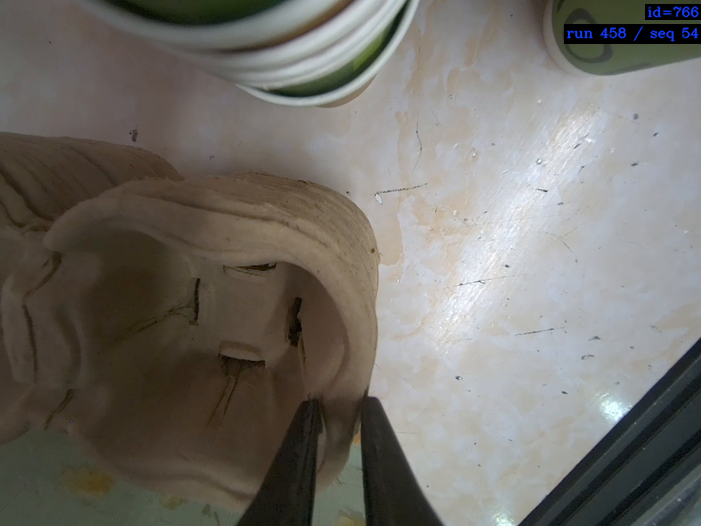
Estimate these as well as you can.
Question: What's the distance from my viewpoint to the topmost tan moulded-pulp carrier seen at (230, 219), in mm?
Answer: About 76 mm

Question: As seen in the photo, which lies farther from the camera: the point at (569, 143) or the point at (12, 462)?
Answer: The point at (569, 143)

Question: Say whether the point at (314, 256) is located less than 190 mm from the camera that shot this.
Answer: Yes

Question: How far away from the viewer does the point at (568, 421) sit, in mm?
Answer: About 242 mm

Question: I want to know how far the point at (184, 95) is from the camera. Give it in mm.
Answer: About 189 mm

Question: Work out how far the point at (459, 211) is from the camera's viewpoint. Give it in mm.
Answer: About 201 mm

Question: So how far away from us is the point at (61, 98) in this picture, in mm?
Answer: About 194 mm

